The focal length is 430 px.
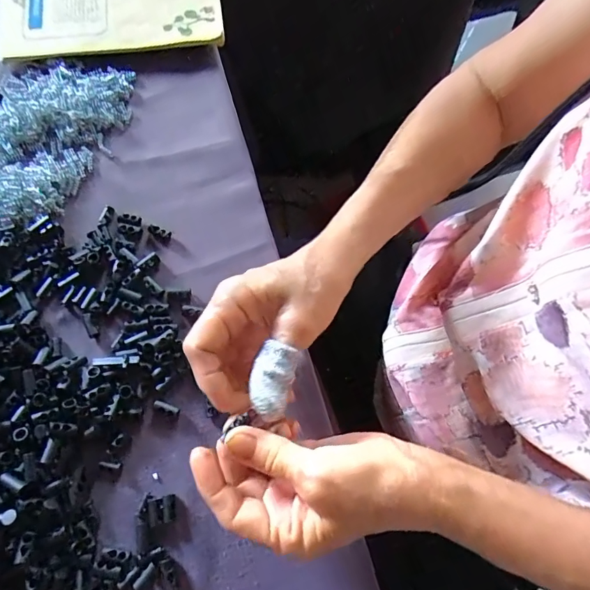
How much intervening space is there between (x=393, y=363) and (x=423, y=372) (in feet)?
0.078

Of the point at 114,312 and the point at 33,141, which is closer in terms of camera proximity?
the point at 114,312

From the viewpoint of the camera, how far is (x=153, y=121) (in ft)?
1.281

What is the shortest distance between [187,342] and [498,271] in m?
0.205

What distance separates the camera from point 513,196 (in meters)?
0.286

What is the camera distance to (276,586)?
0.274 m

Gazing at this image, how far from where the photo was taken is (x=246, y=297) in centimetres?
24.4

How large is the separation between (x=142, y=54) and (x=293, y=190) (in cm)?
63.3

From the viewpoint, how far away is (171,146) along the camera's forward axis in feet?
1.252

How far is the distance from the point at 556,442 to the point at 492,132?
0.231 m

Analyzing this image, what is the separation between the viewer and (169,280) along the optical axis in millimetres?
335

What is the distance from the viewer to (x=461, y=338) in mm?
305

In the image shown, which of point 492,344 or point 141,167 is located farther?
point 141,167

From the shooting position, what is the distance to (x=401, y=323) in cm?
36.1

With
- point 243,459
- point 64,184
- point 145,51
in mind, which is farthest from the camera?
point 145,51

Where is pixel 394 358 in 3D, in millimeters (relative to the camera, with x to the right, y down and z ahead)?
(77, 53, 357)

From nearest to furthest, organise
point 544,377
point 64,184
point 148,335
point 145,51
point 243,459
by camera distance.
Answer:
point 243,459 → point 544,377 → point 148,335 → point 64,184 → point 145,51

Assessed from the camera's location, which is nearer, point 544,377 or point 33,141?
point 544,377

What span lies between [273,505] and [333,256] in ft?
0.479

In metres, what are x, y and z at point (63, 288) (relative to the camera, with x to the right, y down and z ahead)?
(-0.180, -0.005, 0.318)

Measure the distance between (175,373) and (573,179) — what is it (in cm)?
26.6

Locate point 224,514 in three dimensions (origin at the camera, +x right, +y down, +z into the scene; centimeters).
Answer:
(-3.8, 11.6, 21.9)

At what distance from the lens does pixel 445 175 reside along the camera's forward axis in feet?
1.163
